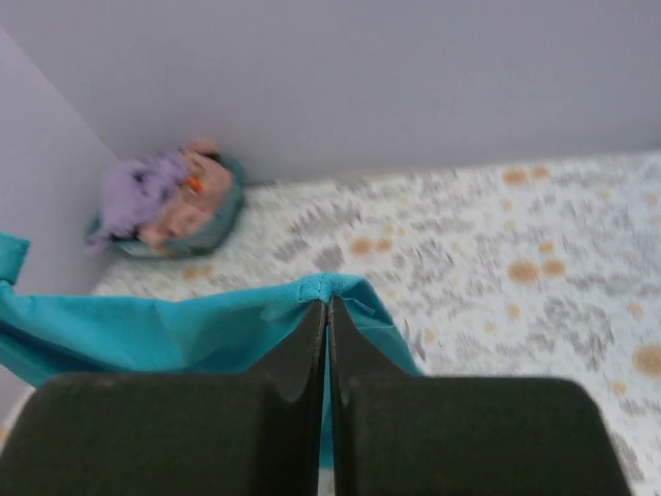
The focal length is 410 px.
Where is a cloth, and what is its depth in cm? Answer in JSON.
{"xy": [138, 186], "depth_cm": 82.5}
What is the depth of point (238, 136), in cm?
85.6
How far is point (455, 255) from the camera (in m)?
0.632
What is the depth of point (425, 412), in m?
0.032
